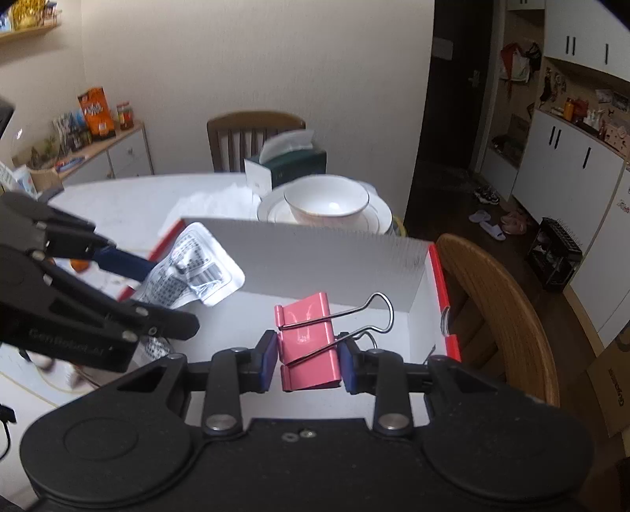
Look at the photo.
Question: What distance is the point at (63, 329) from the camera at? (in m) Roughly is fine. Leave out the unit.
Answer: 0.08

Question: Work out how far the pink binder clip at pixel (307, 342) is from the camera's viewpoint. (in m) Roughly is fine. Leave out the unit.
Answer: 0.14

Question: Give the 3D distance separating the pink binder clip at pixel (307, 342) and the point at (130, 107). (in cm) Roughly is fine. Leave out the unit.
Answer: 149

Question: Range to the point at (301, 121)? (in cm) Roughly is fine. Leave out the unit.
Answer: 103

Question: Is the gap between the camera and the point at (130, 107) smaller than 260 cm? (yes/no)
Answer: yes

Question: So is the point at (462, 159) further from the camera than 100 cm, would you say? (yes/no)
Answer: yes

